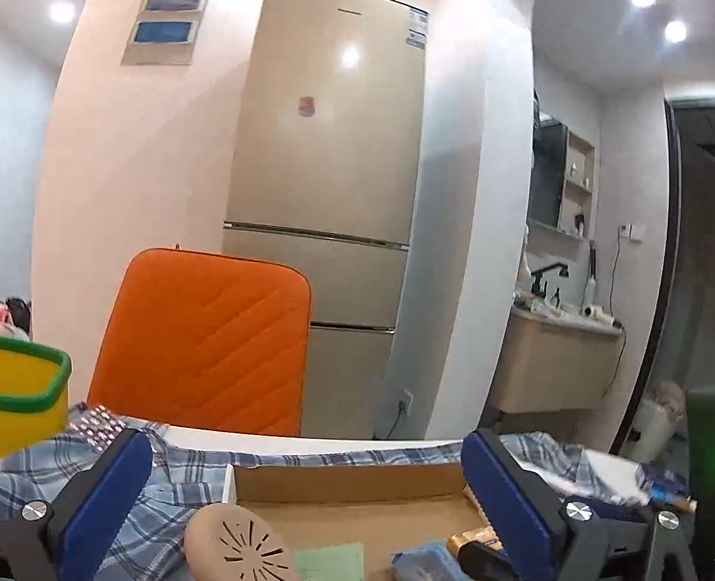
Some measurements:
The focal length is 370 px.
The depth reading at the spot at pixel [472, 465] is 0.1 m.
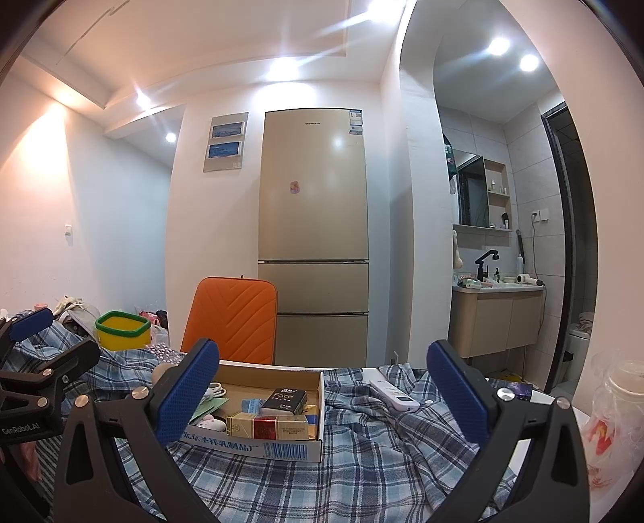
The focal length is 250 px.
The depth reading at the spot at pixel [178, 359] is 0.5 m.
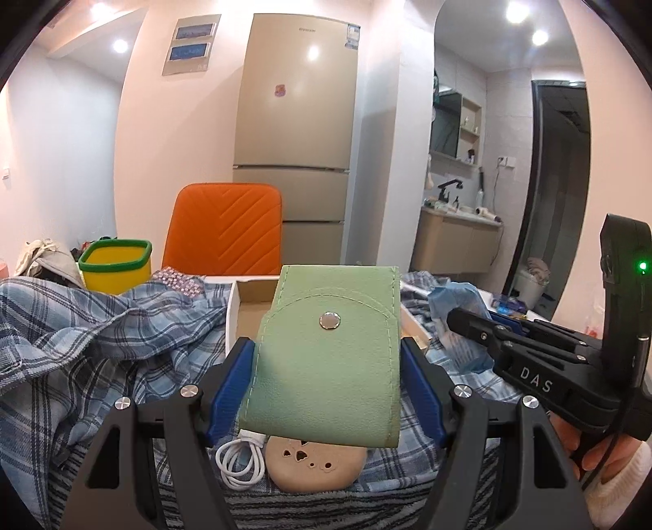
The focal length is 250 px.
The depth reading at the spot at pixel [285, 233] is 1.1 m.
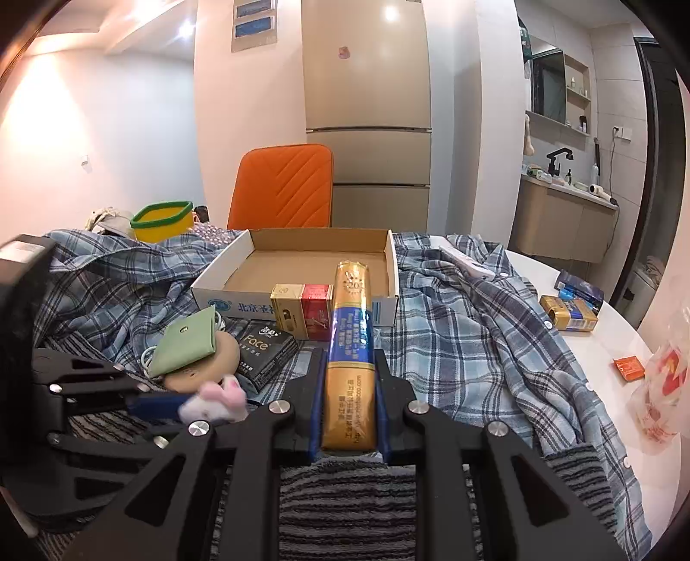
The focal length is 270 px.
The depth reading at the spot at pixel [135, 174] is 2.0 m.
